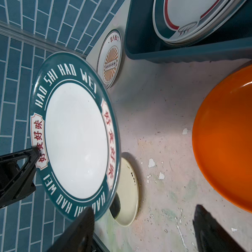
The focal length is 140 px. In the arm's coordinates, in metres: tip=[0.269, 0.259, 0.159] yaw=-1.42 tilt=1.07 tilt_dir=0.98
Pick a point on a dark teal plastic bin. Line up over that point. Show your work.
Dark teal plastic bin: at (242, 48)
Where the gripper would land: (226, 187)
Offset right in the picture ~ 0.047 m
Offset up in the picture ~ 0.119 m
Picture right, in the arm's axes = (cos(yaw), sin(yaw)) = (cos(-1.42), sin(-1.42)) = (0.150, -0.989)
Picture up, in the arm's axes = (-sin(yaw), cos(yaw)) = (0.989, 0.150)
Move = offset right * picture right + offset up * picture up = 0.047 * (0.150, -0.989) + 0.119 * (0.989, 0.150) = (0.125, -0.029) m
Target = tip + move = (0.269, 0.259) + (0.125, -0.029) = (0.394, 0.230) m
Length of the move = sqrt(0.125**2 + (-0.029)**2) = 0.128 m
Lined up before the move (within 0.02 m)? 0.128 >= 0.02, so no
